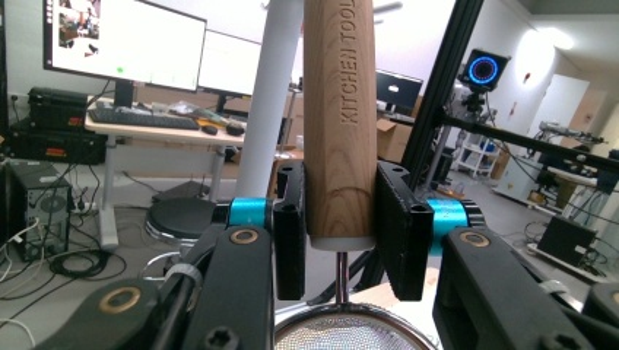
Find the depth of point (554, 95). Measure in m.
4.847
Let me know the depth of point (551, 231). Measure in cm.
266.4
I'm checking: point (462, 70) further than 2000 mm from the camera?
No.
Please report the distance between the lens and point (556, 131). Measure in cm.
445.6
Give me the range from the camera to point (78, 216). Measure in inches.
66.1
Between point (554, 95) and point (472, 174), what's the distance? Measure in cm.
166.2
